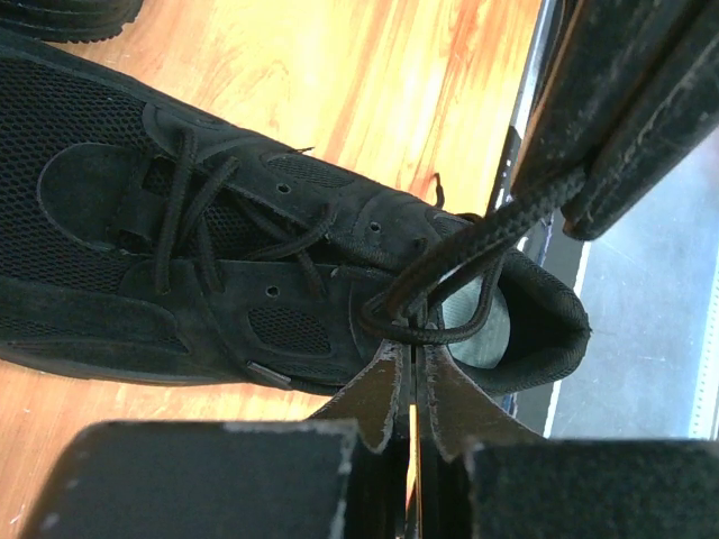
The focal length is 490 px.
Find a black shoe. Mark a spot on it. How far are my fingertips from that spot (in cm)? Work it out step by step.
Where the fingertips would meet: pixel (414, 331), depth ≈ 14.9 cm
Black shoe: pixel (163, 253), depth ≈ 13.3 cm
Forward = object depth − fingertip depth = 13.3 − 14.9 = -1.6 cm
Right of the fingertips ≈ -6.9 cm
Down from the fingertips ≈ -2.3 cm
Straight-line distance = √(forward² + right² + down²) = √((-1.6)² + (-6.9)² + (-2.3)²) = 7.4 cm
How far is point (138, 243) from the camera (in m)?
0.14
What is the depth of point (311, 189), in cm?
15.2
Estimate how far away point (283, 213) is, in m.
0.14
